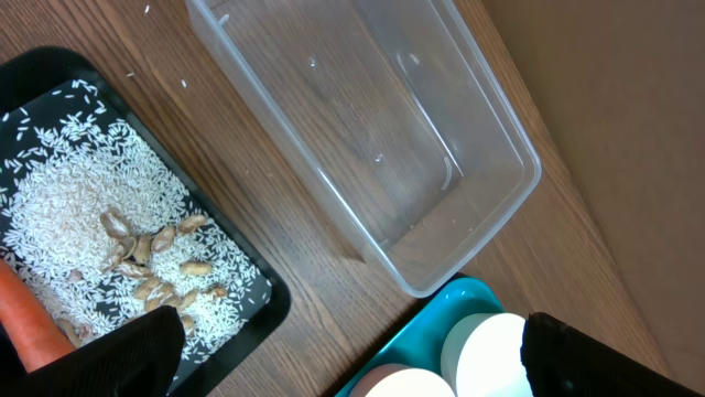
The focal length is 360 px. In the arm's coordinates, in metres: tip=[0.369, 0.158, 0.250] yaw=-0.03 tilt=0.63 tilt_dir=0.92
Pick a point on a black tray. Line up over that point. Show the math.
Black tray: at (50, 65)
Spot straight below the gripper: (244, 246)
Offset right in the picture ≈ -0.142 m
Offset up in the picture ≈ 0.138 m
Picture right, in the arm's axes = (cos(yaw), sin(yaw)) = (cos(-0.03), sin(-0.03)) = (1.000, -0.030)
Picture up, in the arm's axes = (-sin(yaw), cos(yaw)) = (0.030, 1.000)
Move = offset right * picture right + offset up * picture up = -0.142 * (1.000, -0.030) + 0.138 * (0.030, 1.000) = (-0.138, 0.142) m
Target = tip + move = (0.369, 0.158) + (-0.138, 0.142) = (0.231, 0.300) m
Length of the move = sqrt((-0.138)^2 + 0.142^2) = 0.198 m
Lined up already (within 0.02 m)? 0.198 >= 0.02, so no
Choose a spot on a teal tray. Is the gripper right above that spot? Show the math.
Teal tray: at (466, 298)
Spot straight below the gripper: (244, 246)
Offset right in the picture ≈ 0.252 m
Offset up in the picture ≈ -0.067 m
Picture right, in the arm's axes = (cos(yaw), sin(yaw)) = (cos(-0.03), sin(-0.03)) = (1.000, -0.030)
Picture up, in the arm's axes = (-sin(yaw), cos(yaw)) = (0.030, 1.000)
Move = offset right * picture right + offset up * picture up = 0.252 * (1.000, -0.030) + (-0.067) * (0.030, 1.000) = (0.250, -0.075) m
Target = tip + move = (0.369, 0.158) + (0.250, -0.075) = (0.619, 0.083) m
Length of the move = sqrt(0.250^2 + (-0.075)^2) = 0.261 m
Lined up (within 0.02 m)? 0.261 >= 0.02, so no
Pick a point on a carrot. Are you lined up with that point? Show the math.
Carrot: at (42, 345)
Spot straight below the gripper: (244, 246)
Offset right in the picture ≈ -0.139 m
Offset up in the picture ≈ -0.064 m
Picture right, in the arm's axes = (cos(yaw), sin(yaw)) = (cos(-0.03), sin(-0.03)) = (1.000, -0.030)
Picture up, in the arm's axes = (-sin(yaw), cos(yaw)) = (0.030, 1.000)
Move = offset right * picture right + offset up * picture up = -0.139 * (1.000, -0.030) + (-0.064) * (0.030, 1.000) = (-0.141, -0.060) m
Target = tip + move = (0.369, 0.158) + (-0.141, -0.060) = (0.228, 0.098) m
Length of the move = sqrt((-0.141)^2 + (-0.060)^2) = 0.153 m
Lined up (within 0.02 m)? 0.153 >= 0.02, so no
